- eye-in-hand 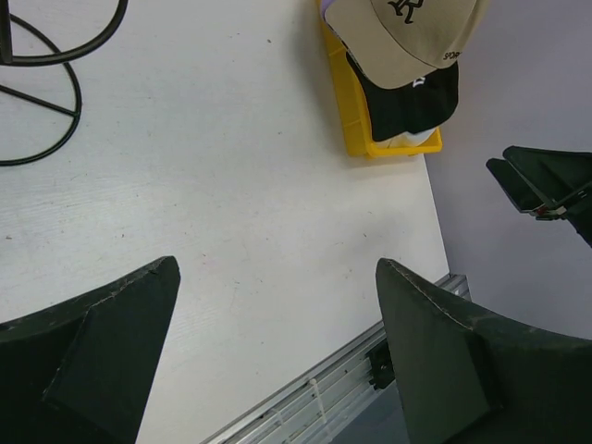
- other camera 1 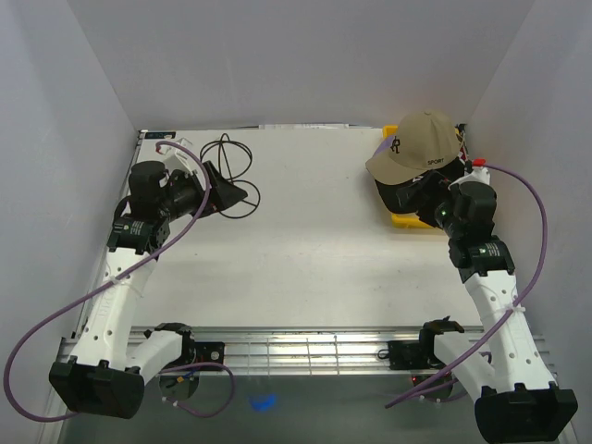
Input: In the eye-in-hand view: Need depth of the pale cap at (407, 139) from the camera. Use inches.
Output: 25.6 in
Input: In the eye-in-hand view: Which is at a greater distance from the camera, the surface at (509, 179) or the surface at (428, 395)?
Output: the surface at (509, 179)
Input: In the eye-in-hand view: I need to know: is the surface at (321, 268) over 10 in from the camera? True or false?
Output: true
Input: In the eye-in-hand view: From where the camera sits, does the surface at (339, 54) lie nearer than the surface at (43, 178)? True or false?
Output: false
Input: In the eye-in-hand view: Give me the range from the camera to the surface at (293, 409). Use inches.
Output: 19.4 in
